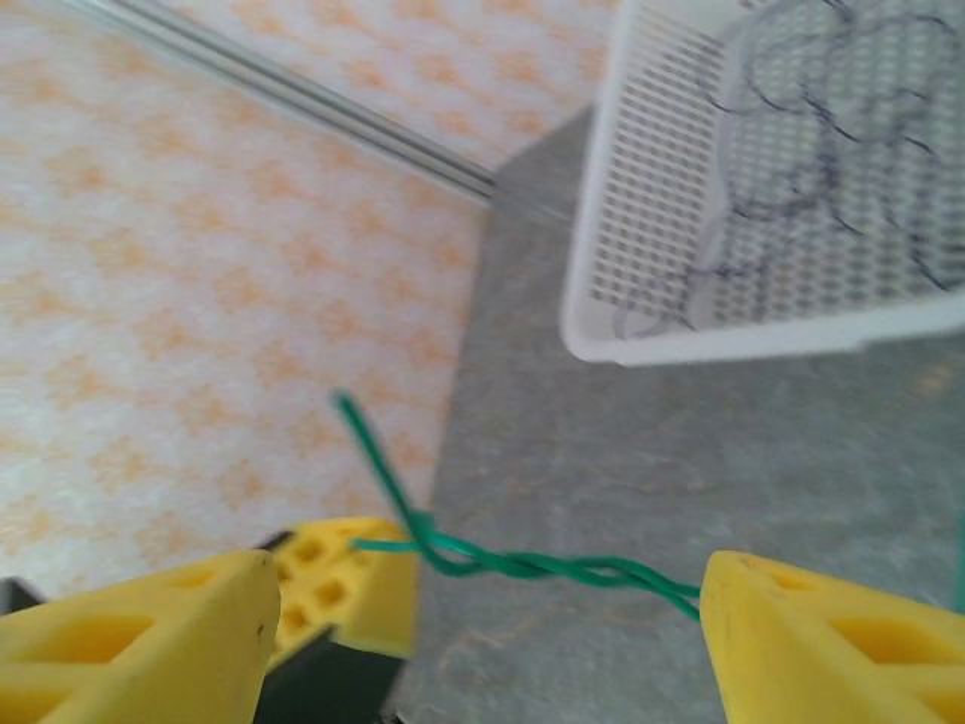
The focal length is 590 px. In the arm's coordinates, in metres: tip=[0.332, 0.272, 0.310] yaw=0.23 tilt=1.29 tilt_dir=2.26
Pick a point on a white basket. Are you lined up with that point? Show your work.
White basket: pixel (772, 199)
Spot straight below the gripper: right of the image
Offset right in the image ~ -0.049 m
Offset up in the image ~ 0.297 m
Image right, in the arm's axes = (cos(yaw), sin(yaw)) = (cos(0.23), sin(0.23)) = (0.974, 0.228)
Image up, in the arm's axes = (-sin(yaw), cos(yaw)) = (-0.228, 0.974)
Move = offset right * image right + offset up * image up = -0.049 * (0.974, 0.228) + 0.297 * (-0.228, 0.974) = (-0.115, 0.278) m
Target = tip + move = (0.332, 0.272) + (-0.115, 0.278) = (0.217, 0.550) m
Distance to move = sqrt((-0.115)**2 + 0.278**2) = 0.301 m
Lined up (within 0.02 m)? 0.301 >= 0.02, so no
